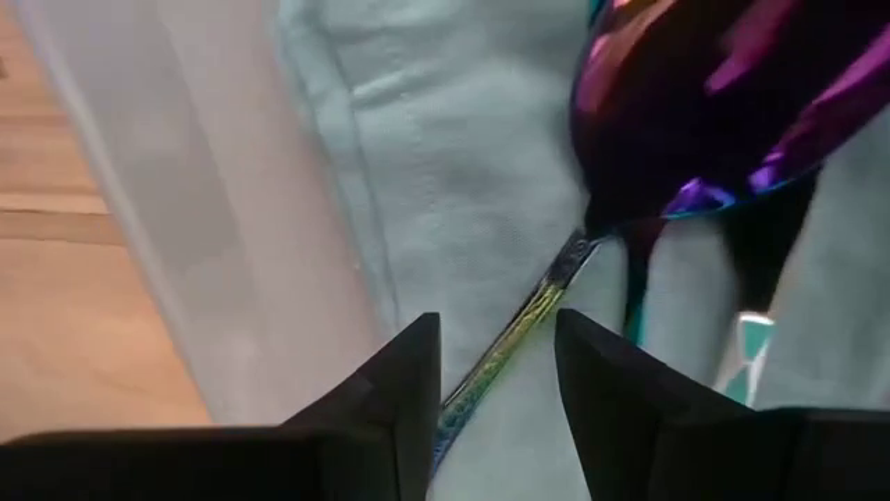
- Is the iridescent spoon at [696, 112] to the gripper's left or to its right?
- right
